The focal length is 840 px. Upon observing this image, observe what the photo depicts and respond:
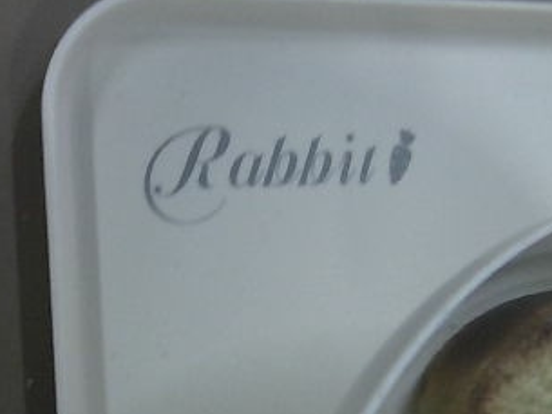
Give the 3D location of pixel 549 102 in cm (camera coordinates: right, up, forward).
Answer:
(9.0, 3.4, 29.6)

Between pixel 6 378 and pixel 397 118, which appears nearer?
pixel 6 378

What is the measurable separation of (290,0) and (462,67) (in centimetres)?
6.4

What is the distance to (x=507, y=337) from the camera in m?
0.196

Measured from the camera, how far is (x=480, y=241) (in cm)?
28.0

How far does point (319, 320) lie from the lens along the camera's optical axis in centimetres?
25.5

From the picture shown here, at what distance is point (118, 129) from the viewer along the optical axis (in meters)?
0.237

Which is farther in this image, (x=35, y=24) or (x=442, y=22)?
(x=442, y=22)

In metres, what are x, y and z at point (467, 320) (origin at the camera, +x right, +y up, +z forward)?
(0.046, -0.028, 0.210)

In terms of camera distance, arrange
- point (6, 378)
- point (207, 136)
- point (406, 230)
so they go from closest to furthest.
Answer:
point (6, 378), point (207, 136), point (406, 230)

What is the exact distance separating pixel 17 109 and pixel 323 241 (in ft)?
0.320

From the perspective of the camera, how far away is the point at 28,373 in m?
0.220

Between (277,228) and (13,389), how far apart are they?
3.53 inches

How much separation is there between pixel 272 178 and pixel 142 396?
75mm

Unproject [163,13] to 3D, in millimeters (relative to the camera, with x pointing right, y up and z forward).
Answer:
(-32, 55, 243)

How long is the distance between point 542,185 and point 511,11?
0.187ft

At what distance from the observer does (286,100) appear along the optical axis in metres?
0.259

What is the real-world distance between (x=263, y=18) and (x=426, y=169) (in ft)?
0.228

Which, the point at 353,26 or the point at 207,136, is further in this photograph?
the point at 353,26

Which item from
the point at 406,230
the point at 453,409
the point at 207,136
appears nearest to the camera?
the point at 453,409

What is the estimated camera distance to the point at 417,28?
0.912 ft

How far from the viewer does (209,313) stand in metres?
0.242

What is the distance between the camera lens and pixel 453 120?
0.280m
